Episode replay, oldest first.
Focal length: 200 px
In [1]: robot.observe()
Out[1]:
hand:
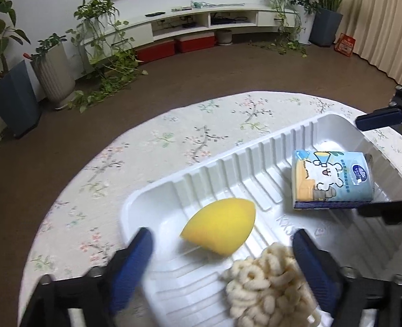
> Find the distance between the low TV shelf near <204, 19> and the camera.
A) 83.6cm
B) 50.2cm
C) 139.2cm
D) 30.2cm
C)
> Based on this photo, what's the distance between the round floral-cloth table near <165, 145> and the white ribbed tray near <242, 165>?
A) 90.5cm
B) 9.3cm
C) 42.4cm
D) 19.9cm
B)
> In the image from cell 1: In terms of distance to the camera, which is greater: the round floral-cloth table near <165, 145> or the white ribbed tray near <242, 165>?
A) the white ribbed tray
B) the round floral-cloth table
B)
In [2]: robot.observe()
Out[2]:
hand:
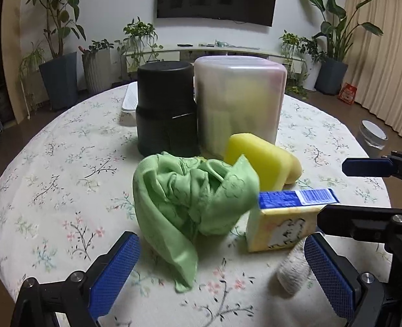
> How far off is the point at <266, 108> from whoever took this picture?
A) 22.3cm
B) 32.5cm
A)
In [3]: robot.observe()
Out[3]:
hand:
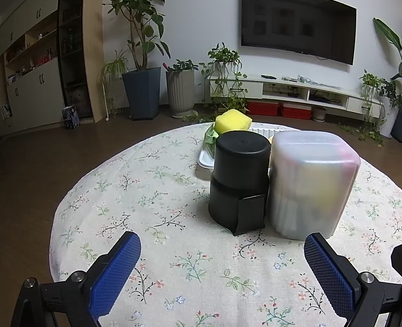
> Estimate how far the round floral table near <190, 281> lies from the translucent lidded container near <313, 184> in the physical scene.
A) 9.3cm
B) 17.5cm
B)
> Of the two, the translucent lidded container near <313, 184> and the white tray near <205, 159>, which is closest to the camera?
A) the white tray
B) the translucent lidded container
B)
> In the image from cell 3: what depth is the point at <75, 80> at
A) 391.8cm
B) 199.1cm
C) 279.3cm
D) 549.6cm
B)
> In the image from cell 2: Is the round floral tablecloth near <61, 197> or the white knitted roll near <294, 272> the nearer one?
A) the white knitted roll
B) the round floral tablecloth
A)
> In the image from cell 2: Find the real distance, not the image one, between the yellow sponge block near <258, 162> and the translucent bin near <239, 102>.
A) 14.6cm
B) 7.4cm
B)
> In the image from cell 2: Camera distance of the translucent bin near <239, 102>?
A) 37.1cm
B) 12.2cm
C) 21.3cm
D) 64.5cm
C)
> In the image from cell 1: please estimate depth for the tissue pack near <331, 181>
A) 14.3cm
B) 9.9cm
A)
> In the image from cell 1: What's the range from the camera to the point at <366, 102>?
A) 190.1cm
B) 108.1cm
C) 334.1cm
B)
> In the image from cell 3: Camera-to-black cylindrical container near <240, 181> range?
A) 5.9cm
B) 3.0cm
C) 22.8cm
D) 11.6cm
C)
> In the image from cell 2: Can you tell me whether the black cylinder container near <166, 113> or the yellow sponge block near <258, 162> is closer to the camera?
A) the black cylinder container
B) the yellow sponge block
B)
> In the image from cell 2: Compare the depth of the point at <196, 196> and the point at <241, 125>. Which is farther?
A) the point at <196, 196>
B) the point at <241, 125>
B)
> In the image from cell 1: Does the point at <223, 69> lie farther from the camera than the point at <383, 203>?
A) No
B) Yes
B)
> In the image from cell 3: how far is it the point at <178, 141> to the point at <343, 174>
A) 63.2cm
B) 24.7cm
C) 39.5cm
C)
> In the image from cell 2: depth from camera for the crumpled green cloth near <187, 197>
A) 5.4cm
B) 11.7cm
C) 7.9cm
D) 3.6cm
B)
